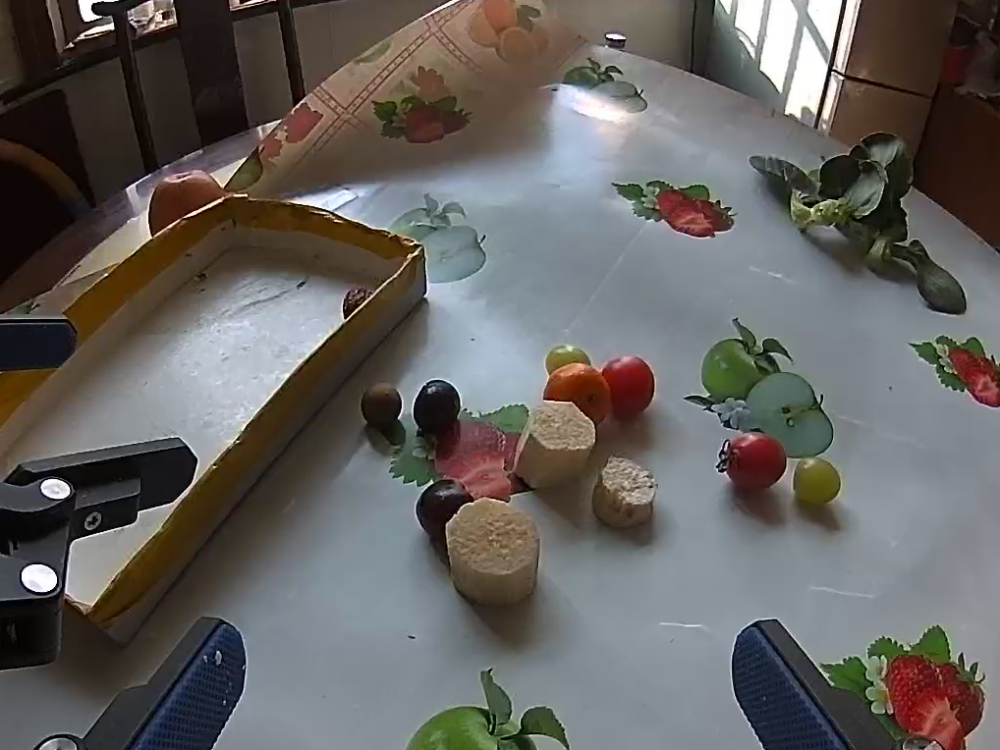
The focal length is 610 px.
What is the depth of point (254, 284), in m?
0.406
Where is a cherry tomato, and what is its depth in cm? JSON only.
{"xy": [630, 380], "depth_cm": 31.5}
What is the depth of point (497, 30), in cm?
50.6
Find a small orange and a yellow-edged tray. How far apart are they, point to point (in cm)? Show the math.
Small orange: pixel (581, 384), depth ≈ 30.2 cm
Yellow-edged tray: pixel (215, 340), depth ≈ 36.8 cm
Difference in the image plane ≈ 23.0 cm
Depth difference = 36.8 - 30.2 = 6.6 cm
Distance = √(difference in the image plane² + depth difference²) = √(23.0² + 6.6²) = 23.9 cm
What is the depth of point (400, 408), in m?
0.315
